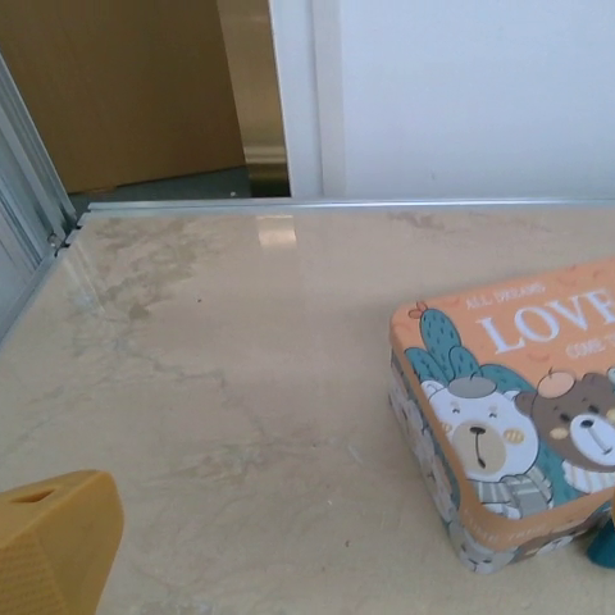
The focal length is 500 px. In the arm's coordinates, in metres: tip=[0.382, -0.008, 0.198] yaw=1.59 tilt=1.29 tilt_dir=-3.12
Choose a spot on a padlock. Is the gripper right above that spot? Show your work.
Padlock: at (605, 549)
Going straight down, the gripper lands: below the image
Gap right in the image: about 0.119 m
Gap up in the image: about 0.054 m
Image right, in the arm's axes = (cos(yaw), sin(yaw)) = (cos(1.59), sin(1.59)) = (-0.019, 1.000)
Image up, in the arm's axes = (-sin(yaw), cos(yaw)) = (-1.000, -0.019)
Move = gap right * image right + gap up * image up = 0.119 * (-0.019, 1.000) + 0.054 * (-1.000, -0.019) = (-0.056, 0.118) m
Target = tip + move = (0.382, -0.008) + (-0.056, 0.118) = (0.326, 0.110) m
Distance to move = sqrt((-0.056)^2 + 0.118^2) = 0.131 m
Lined up (within 0.02 m)? 0.131 >= 0.02, so no
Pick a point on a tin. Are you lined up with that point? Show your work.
Tin: at (568, 396)
Going straight down, the gripper lands: below the image
Gap right in the image: about 0.099 m
Gap up in the image: about 0.102 m
Image right, in the arm's axes = (cos(yaw), sin(yaw)) = (cos(1.59), sin(1.59)) = (-0.019, 1.000)
Image up, in the arm's axes = (-sin(yaw), cos(yaw)) = (-1.000, -0.019)
Move = gap right * image right + gap up * image up = 0.099 * (-0.019, 1.000) + 0.102 * (-1.000, -0.019) = (-0.104, 0.097) m
Target = tip + move = (0.382, -0.008) + (-0.104, 0.097) = (0.278, 0.089) m
Distance to move = sqrt((-0.104)^2 + 0.097^2) = 0.142 m
Lined up (within 0.02 m)? 0.142 >= 0.02, so no
